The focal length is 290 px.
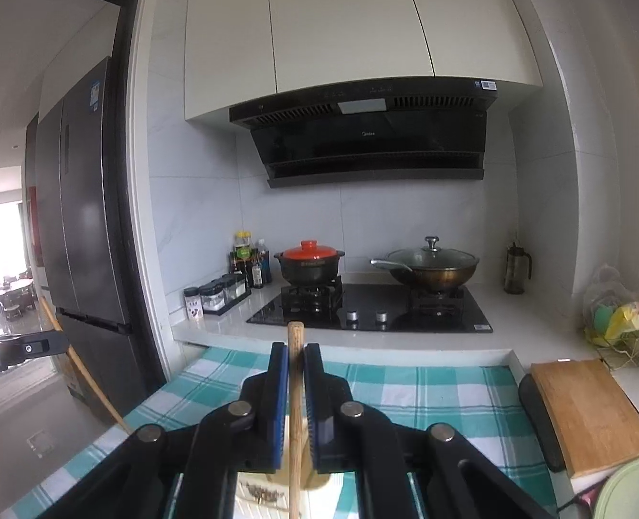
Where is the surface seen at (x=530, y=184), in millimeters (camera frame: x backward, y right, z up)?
(-884, 811, 292)

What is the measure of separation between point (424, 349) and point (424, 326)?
0.132m

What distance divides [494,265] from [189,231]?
1.243 m

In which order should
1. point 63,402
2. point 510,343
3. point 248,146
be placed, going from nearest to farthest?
point 510,343 < point 248,146 < point 63,402

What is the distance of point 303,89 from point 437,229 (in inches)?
29.79

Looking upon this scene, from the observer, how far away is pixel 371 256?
4.133 feet

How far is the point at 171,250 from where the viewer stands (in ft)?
2.990

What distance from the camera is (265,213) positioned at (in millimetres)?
1346

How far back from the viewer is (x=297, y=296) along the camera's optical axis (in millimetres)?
1022

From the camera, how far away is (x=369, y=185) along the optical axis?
1203 millimetres

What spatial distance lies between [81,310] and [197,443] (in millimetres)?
1420

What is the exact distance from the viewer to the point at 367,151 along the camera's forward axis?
40.83 inches

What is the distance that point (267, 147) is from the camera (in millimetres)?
1097

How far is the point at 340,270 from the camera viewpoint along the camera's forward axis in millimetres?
1309

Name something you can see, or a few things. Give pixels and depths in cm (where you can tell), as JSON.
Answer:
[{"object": "cream utensil holder", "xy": [270, 496], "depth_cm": 26.9}, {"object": "pale green tray", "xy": [637, 505]}, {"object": "fridge", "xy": [78, 228], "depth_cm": 88.9}, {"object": "cutting board", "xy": [590, 410]}]

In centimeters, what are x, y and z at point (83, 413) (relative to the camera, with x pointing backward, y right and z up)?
(-135.7, -165.7, -109.1)

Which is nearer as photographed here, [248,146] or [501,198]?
[501,198]
